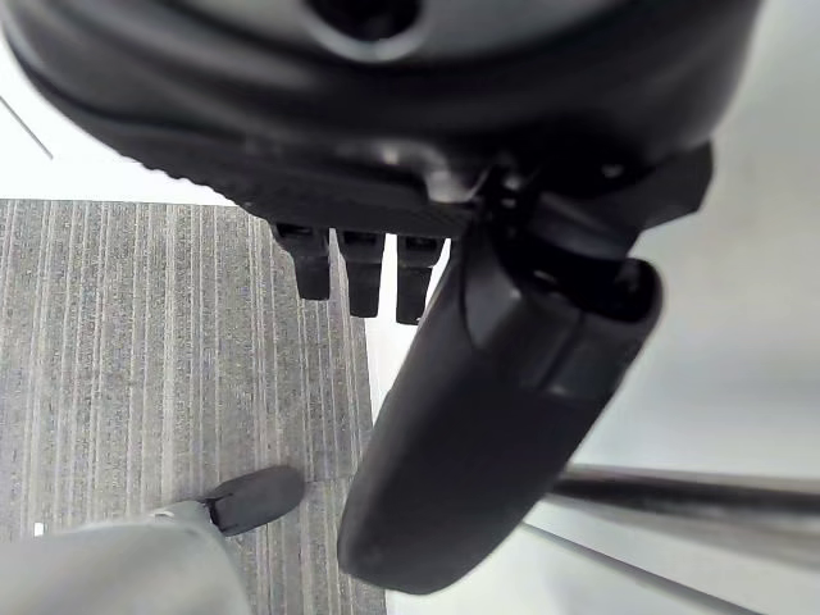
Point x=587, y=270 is 22 inches above the floor.
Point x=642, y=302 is 22 inches above the floor.
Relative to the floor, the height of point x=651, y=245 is 20 inches.
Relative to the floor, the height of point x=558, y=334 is 22 inches.
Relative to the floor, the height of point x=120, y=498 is 0 inches.
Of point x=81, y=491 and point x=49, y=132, point x=81, y=491 is lower.
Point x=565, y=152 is 22 inches above the floor.
